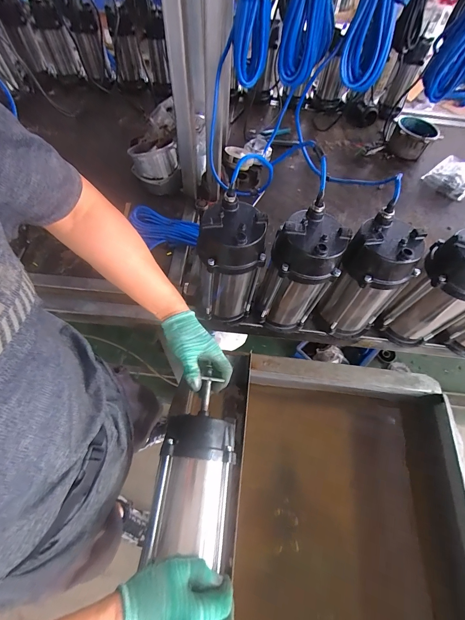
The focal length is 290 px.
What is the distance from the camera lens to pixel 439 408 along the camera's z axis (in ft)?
2.036

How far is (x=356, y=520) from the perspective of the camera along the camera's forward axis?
662 millimetres

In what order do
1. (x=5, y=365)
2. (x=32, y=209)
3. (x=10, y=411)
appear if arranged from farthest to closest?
1. (x=32, y=209)
2. (x=10, y=411)
3. (x=5, y=365)

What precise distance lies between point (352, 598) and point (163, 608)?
50.5 centimetres

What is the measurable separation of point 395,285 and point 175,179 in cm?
65.0

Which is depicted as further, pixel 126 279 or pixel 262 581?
pixel 262 581

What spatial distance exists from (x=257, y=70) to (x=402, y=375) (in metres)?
0.681

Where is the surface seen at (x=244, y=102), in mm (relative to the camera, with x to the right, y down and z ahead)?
(47, -808, 1143)

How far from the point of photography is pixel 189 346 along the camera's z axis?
0.479 m

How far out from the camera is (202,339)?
1.618 ft

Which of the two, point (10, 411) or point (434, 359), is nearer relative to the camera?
point (10, 411)

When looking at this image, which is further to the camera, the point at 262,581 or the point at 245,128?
the point at 245,128

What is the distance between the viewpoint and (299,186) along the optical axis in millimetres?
951

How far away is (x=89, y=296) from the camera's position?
2.264 ft

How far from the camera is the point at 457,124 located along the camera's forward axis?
3.878 ft

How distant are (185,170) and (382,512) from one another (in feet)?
3.253

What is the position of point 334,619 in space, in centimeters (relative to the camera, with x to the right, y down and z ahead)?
(20.7, 62.8, 56.5)

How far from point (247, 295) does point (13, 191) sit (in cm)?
44.0

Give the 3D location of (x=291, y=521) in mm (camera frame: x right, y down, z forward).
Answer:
(136, 483, 642)

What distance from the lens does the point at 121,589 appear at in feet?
1.052

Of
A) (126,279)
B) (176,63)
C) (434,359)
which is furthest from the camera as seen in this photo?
(434,359)

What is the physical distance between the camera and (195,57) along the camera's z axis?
0.658m

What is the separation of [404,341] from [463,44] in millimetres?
540
